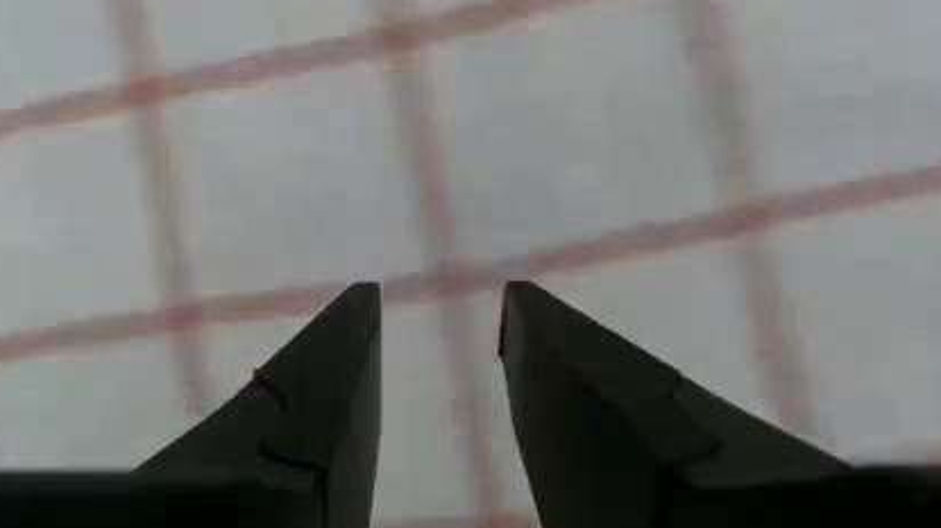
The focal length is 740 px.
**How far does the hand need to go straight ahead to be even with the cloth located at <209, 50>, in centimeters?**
9.3 centimeters

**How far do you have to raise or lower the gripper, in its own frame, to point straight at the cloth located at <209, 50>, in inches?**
up: 0.9 inches

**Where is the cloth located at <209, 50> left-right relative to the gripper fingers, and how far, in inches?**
left: 2.1 inches

